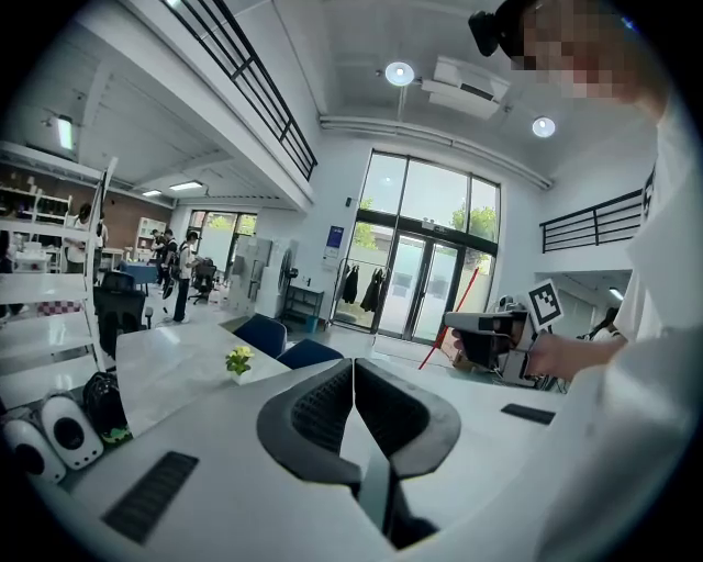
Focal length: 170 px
Q1. How much further from the lens than the small yellow-green potted plant located at (x=238, y=360) is point (x=432, y=273) in metres?
A1. about 3.33 meters

Q2. If I drew a straight line from the small yellow-green potted plant located at (x=238, y=360) to point (x=224, y=303), how long would it be in metres?
A2. about 4.39 meters

Q3. how far is point (x=286, y=171) from point (x=264, y=357) in real life
(Unit: metres)
A3. about 2.96 meters

Q4. how far point (x=428, y=338) from point (x=368, y=271)
(Unit: metres)
A4. about 2.32 meters

Q5. From where the camera is, is point (x=286, y=171) the more distant one compared to point (x=264, y=357)? Answer yes or no.
A5. yes

Q6. Not the pixel distance, the real one: how far is point (x=375, y=316) from point (x=432, y=273) in metres?
A6. about 1.78 meters

Q7. What's the range from the camera to point (x=375, y=316) in metres?
A7. about 4.04 meters

Q8. What's the depth of point (x=224, y=303) in this frame in metres?
A8. about 3.78 meters

